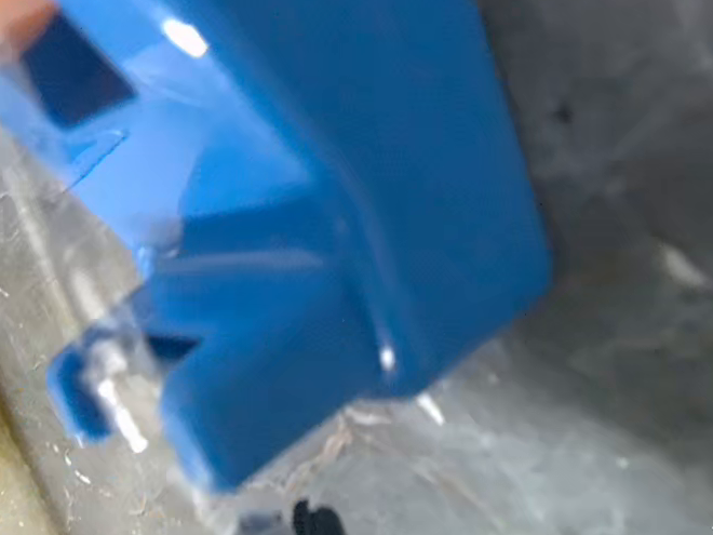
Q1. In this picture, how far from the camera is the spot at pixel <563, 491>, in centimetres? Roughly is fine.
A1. About 11 cm

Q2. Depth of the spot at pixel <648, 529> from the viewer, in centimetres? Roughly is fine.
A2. About 10 cm

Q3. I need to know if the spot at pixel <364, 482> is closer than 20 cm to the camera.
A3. Yes

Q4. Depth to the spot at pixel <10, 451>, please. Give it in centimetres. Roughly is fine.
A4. About 32 cm

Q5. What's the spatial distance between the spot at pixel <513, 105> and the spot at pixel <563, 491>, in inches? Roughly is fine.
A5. About 2 in

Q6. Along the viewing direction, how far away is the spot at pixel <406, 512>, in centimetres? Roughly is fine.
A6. About 14 cm

